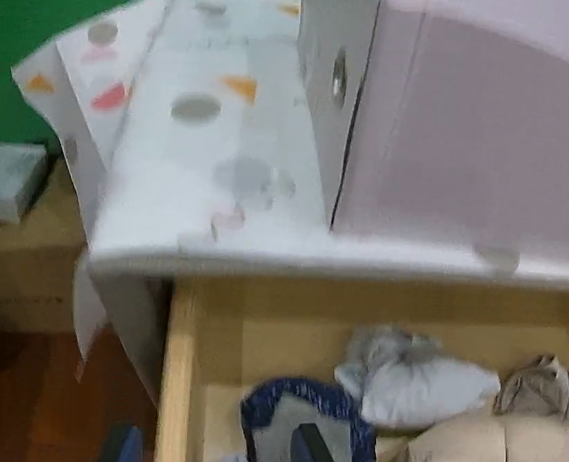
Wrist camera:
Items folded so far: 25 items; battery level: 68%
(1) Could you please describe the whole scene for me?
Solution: A light wooden drawer is pulled open, with grey, beige and dark blue fabric items lying inside. Above it, a white covering with colourful shapes drapes over the top of the furniture, where a pale box-like object stands. A green surface and a reddish-brown floor can be seen at the left.
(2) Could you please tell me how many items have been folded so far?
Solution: So far, 25 items have been folded.
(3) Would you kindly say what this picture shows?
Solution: It shows an open wooden drawer with bundled fabric items inside, beneath a surface covered with a white patterned sheet.
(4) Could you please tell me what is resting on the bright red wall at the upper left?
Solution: The surface there is green, not red.
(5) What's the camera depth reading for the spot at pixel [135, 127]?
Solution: About 258mm.
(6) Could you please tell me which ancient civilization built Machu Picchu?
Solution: Machu Picchu was built by the Inca civilization.
